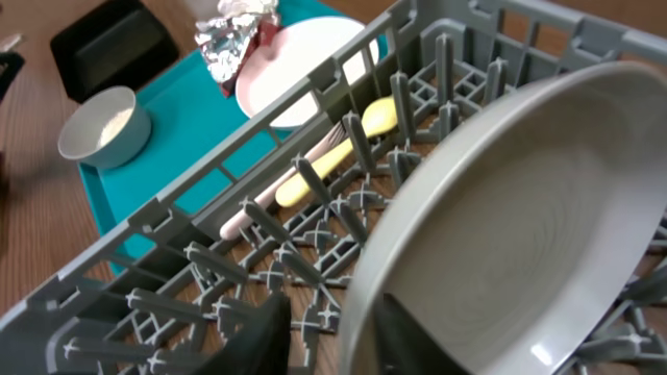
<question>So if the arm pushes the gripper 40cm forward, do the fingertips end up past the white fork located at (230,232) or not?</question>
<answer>Yes</answer>
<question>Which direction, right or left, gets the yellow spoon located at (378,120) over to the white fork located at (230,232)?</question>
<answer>left</answer>
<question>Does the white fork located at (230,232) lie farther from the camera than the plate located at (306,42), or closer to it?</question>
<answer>closer</answer>
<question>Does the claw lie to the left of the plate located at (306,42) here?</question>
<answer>No</answer>
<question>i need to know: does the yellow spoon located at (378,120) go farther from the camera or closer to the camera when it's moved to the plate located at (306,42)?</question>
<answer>farther</answer>
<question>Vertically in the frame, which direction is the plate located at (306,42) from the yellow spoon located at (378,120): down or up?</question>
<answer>up</answer>
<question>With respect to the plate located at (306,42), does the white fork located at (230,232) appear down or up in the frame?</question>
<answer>down</answer>
